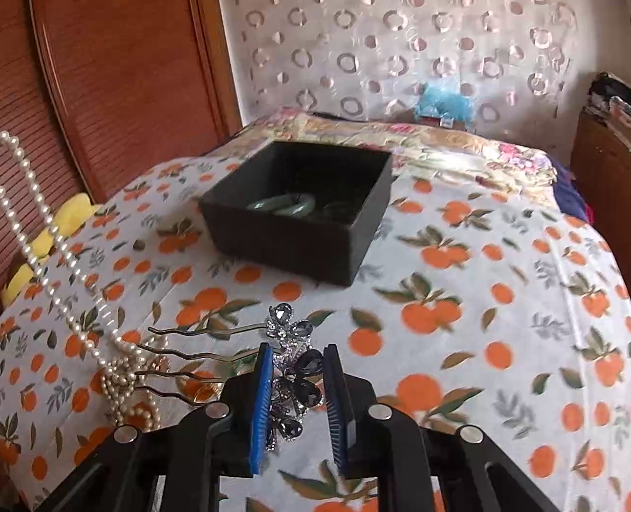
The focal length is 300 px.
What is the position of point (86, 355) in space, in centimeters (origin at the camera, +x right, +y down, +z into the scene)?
(-19.0, 7.9, 18.6)

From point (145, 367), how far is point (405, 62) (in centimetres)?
206.6

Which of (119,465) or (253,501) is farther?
(253,501)

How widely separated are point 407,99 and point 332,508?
2.111 meters

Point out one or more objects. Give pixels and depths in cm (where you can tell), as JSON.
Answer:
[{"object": "open black box", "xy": [299, 209]}, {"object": "rhinestone flower hair comb", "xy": [294, 365], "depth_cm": 11.5}, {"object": "orange-print cloth", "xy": [470, 321], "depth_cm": 18.9}]

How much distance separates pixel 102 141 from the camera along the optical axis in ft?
2.395

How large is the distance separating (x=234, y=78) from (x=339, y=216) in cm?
231.2

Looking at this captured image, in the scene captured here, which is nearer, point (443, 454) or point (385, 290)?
point (443, 454)

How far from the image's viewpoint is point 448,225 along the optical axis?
0.268 metres

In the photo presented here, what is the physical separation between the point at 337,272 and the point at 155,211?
258 mm

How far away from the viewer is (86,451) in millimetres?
126

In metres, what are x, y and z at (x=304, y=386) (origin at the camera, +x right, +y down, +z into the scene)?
(-0.004, 0.051, 0.110)

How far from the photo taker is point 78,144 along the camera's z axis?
0.642m

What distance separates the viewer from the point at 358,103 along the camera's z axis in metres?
1.887

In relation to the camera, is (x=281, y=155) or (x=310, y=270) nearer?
(x=310, y=270)

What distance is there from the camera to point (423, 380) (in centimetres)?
16.3

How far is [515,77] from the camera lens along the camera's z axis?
131.4 centimetres

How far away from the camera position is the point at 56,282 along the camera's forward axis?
259 millimetres
